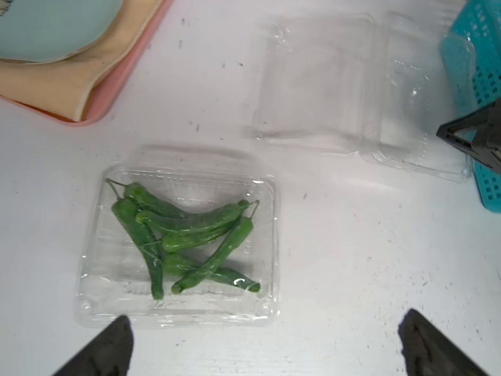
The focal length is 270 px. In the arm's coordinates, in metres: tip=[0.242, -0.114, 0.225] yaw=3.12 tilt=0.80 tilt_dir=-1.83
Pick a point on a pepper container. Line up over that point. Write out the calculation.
Pepper container: at (179, 316)
Spot straight below the gripper: (215, 285)
Offset right in the image ≈ -0.036 m
Offset up in the image ≈ -0.028 m
Image right, in the arm's axes = (cos(yaw), sin(yaw)) = (cos(3.12), sin(3.12)) = (-1.000, 0.022)
Image up, in the arm's axes = (-sin(yaw), cos(yaw)) = (-0.022, -1.000)
Move = offset right × image right + offset up × image up = -0.036 × (-1.000, 0.022) + (-0.028) × (-0.022, -1.000) = (0.037, 0.027) m
Target = tip + move = (0.242, -0.114) + (0.037, 0.027) = (0.279, -0.087) m
Distance to move = √(0.037² + 0.027²) = 0.046 m
Lined up to begin with (within 0.02 m)? 0.046 ≥ 0.02, so no
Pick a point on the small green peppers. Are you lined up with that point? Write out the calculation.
Small green peppers: at (179, 230)
Spot straight below the gripper: (215, 285)
Offset right in the image ≈ -0.041 m
Offset up in the image ≈ 0.051 m
Image right, in the arm's axes = (cos(yaw), sin(yaw)) = (cos(3.12), sin(3.12)) = (-1.000, 0.022)
Image up, in the arm's axes = (-sin(yaw), cos(yaw)) = (-0.022, -1.000)
Move = offset right × image right + offset up × image up = -0.041 × (-1.000, 0.022) + 0.051 × (-0.022, -1.000) = (0.040, -0.052) m
Target = tip + move = (0.242, -0.114) + (0.040, -0.052) = (0.282, -0.166) m
Distance to move = √(0.040² + (-0.052)²) = 0.066 m
Lined up (within 0.02 m)? 0.066 ≥ 0.02, so no
